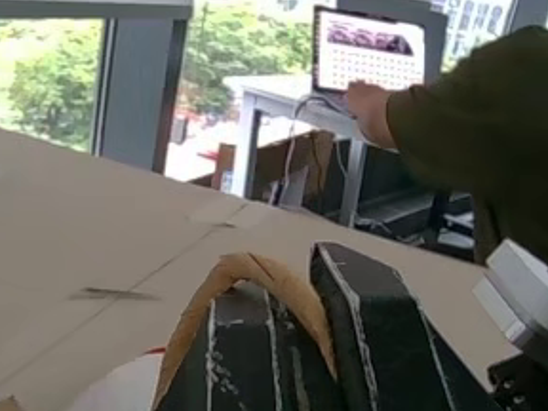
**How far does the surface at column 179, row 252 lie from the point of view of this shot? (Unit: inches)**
That's 24 inches.

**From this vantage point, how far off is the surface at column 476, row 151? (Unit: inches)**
36 inches.

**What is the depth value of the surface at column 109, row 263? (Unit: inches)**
Maybe 22 inches.

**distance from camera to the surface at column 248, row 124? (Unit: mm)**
Depth: 1664 millimeters.

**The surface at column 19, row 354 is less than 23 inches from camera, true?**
yes

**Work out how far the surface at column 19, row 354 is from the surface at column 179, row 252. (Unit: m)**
roughly 0.20 meters

